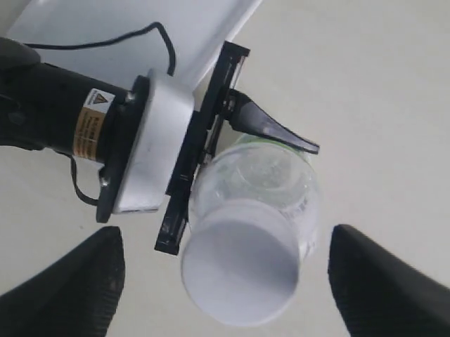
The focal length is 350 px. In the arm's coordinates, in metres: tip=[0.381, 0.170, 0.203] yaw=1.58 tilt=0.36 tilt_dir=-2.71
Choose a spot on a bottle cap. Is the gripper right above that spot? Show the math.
Bottle cap: at (240, 270)
Spot straight below the gripper: (228, 251)
Error right in the picture ≈ 0.005 m
Error up in the picture ≈ -0.004 m
Picture right, in the arm's axes = (cos(yaw), sin(yaw)) = (cos(1.58), sin(1.58)) = (-0.009, 1.000)
Picture up, in the arm's axes = (-sin(yaw), cos(yaw)) = (-1.000, -0.009)
Move = error right × picture right + error up × picture up = 0.005 × (-0.009, 1.000) + (-0.004) × (-1.000, -0.009) = (0.004, 0.005) m
Target = tip + move = (0.381, 0.170) + (0.004, 0.005) = (0.385, 0.175) m
Length of the move = √(0.004² + 0.005²) = 0.006 m
Lined up (within 0.02 m)? 0.006 < 0.02, so yes
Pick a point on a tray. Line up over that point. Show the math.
Tray: at (140, 20)
Spot straight below the gripper: (228, 251)
Error right in the picture ≈ -0.124 m
Error up in the picture ≈ 0.162 m
Picture right, in the arm's axes = (cos(yaw), sin(yaw)) = (cos(1.58), sin(1.58)) = (-0.009, 1.000)
Picture up, in the arm's axes = (-sin(yaw), cos(yaw)) = (-1.000, -0.009)
Move = error right × picture right + error up × picture up = -0.124 × (-0.009, 1.000) + 0.162 × (-1.000, -0.009) = (-0.161, -0.125) m
Target = tip + move = (0.381, 0.170) + (-0.161, -0.125) = (0.220, 0.045) m
Length of the move = √((-0.161)² + (-0.125)²) = 0.204 m
Lined up already (within 0.02 m)? 0.204 ≥ 0.02, so no
